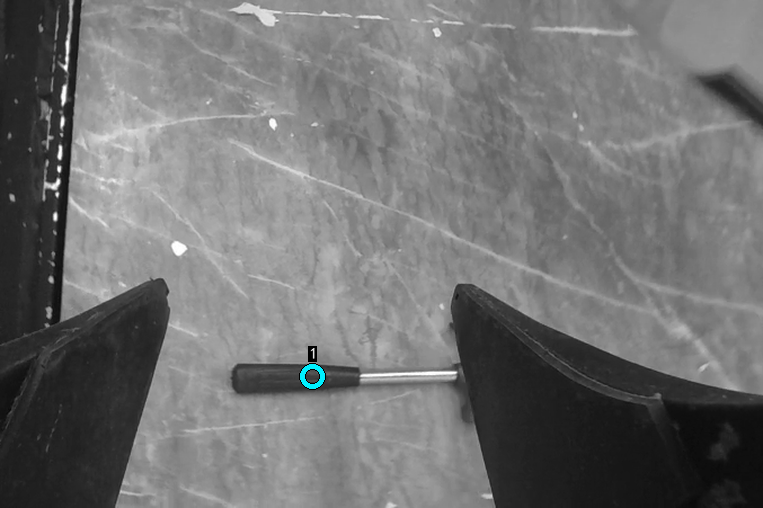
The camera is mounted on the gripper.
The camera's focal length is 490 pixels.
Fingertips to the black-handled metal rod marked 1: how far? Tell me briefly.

Estimated at 177mm.

